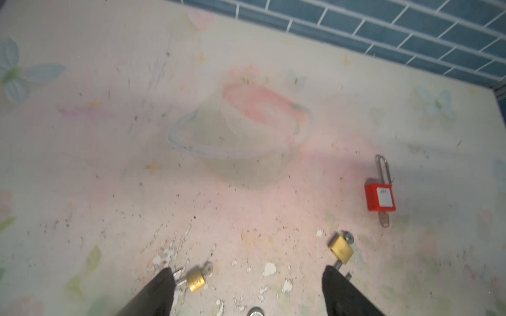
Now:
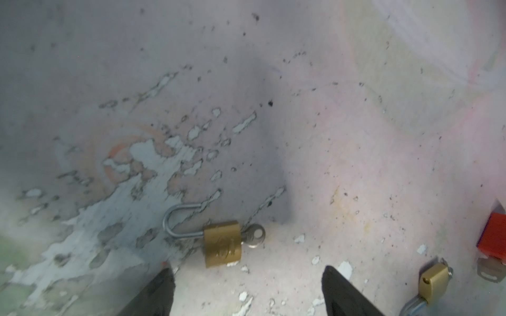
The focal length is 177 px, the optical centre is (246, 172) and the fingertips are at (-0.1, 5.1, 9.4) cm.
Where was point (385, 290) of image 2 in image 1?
[307, 267]
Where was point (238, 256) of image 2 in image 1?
[204, 282]
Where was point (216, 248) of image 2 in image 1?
[192, 282]
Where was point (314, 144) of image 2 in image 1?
[220, 220]
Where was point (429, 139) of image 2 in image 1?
[282, 181]
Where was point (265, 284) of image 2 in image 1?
[227, 292]
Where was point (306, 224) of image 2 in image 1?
[234, 254]
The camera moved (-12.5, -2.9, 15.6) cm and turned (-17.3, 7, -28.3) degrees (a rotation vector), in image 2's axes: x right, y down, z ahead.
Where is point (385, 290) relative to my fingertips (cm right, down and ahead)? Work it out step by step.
In image 1: (307, 267)
Lens distortion: small
With the camera's turn undone = (307, 267) rotated by (17.3, -7, 28.3) degrees = (246, 217)
Shift in x = 246 − 385 = -139 px
Pixels from centre = 246 − 246 = 0 px
Depth = (focal length × move right − pixels from centre × move ahead) / shift = (177 × (-12.5) − 0 × 15.6) / (-139) = (-2212.5 − 0) / (-139) = -2212.5 / (-139) = 15.9 cm
Right of the camera ≈ 12.6 cm
Down from the camera ≈ 9.9 cm
From the fingertips = (right, down, depth) − fingertips = (12.6, 9.9, 15.9) − (-0.1, 5.1, 9.4) = (12.7, 4.8, 6.5) cm
Between the fingers? no
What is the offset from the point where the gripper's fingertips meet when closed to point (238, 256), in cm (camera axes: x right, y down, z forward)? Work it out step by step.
In image 1: (204, 282)
Lens distortion: small, but non-square pixels can throw off triangulation
Estimated depth ≈ 9.9 cm
Right of the camera ≈ -0.4 cm
Down from the camera ≈ 4.4 cm
From the fingertips = (right, down, depth) − fingertips = (-0.4, 4.4, 9.9) − (-0.1, 5.1, 9.4) = (-0.3, -0.7, 0.5) cm
Between the fingers? maybe
